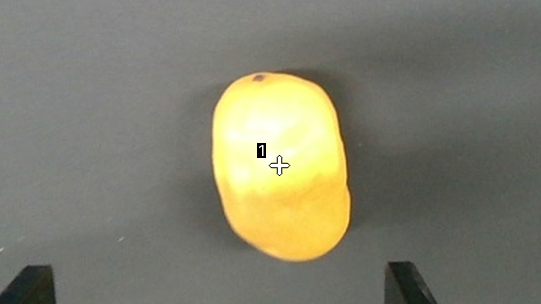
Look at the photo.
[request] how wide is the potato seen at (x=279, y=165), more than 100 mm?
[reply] Nope.
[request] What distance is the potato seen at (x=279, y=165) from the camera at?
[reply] 233 mm.
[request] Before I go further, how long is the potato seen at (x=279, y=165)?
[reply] 84 mm.
